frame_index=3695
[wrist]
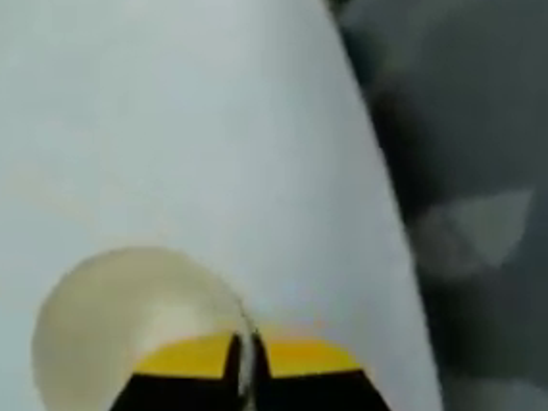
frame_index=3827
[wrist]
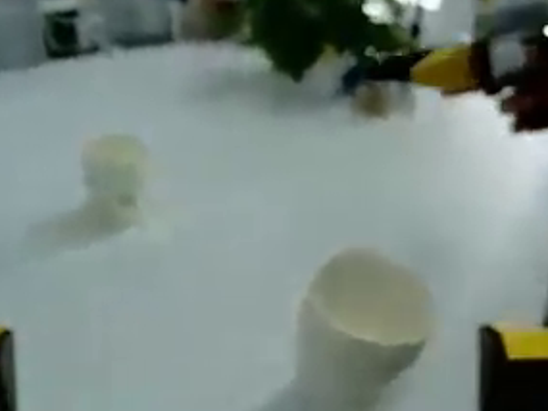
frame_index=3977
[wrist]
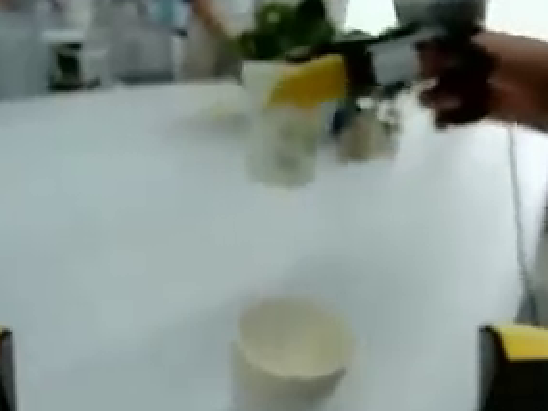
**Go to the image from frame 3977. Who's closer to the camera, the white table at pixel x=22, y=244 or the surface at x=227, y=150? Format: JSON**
{"result": "white table at pixel x=22, y=244"}

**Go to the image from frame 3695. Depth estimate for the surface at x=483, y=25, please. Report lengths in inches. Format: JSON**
{"result_in": 8.6}

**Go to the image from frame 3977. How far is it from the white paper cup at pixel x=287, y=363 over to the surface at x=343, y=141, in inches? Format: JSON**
{"result_in": 28.9}

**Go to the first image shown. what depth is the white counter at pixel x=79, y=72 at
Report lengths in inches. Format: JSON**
{"result_in": 11.6}

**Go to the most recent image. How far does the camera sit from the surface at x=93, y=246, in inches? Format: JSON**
{"result_in": 18.0}

